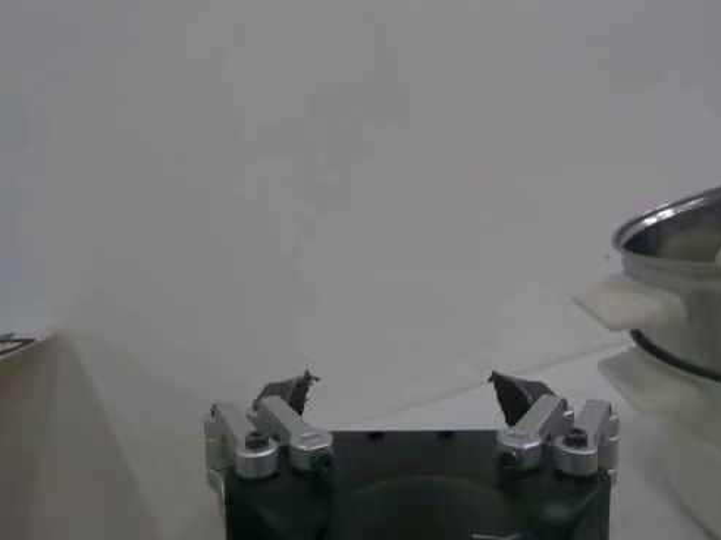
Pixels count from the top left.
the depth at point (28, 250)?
636 millimeters
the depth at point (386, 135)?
619 millimeters
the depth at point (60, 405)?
685 millimeters
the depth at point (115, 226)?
632 millimeters
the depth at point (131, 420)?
692 millimeters
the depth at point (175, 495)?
721 millimeters
